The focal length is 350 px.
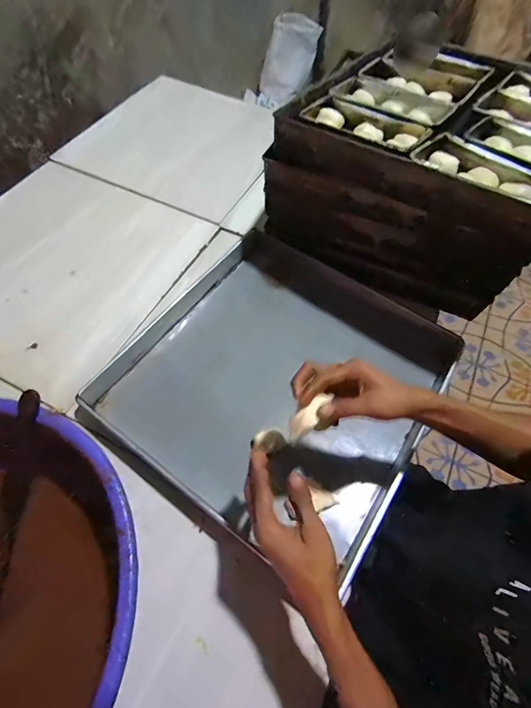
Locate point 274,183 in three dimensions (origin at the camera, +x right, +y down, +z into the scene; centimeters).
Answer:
(1.5, -29.8, 60.7)

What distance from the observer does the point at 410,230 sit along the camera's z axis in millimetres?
547

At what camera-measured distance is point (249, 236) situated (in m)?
0.69

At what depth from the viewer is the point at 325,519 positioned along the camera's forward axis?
1.564 feet

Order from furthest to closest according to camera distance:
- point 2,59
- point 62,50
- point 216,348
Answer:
point 62,50, point 2,59, point 216,348

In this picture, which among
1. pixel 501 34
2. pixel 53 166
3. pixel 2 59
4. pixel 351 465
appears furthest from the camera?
pixel 501 34

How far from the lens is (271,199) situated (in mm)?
646

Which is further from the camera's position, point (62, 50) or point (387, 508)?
point (62, 50)

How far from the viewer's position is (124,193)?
85.0cm

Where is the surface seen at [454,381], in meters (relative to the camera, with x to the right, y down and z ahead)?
(0.872, 0.127, 1.601)

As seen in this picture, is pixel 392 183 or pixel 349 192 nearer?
pixel 392 183

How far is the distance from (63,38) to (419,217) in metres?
1.44

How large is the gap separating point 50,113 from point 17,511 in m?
1.39

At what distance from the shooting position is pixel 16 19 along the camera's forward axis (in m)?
1.08

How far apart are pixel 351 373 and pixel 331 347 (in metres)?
0.23

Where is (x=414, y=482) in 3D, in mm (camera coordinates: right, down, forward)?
(204, 176, 475)

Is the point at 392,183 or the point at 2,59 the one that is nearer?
the point at 392,183

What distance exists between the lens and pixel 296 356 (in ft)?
2.01

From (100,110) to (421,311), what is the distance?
1.46 m

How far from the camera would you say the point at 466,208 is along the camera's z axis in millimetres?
459

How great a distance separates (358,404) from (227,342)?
1.023ft

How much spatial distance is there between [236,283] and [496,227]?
425 mm

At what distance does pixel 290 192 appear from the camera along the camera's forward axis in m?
0.61
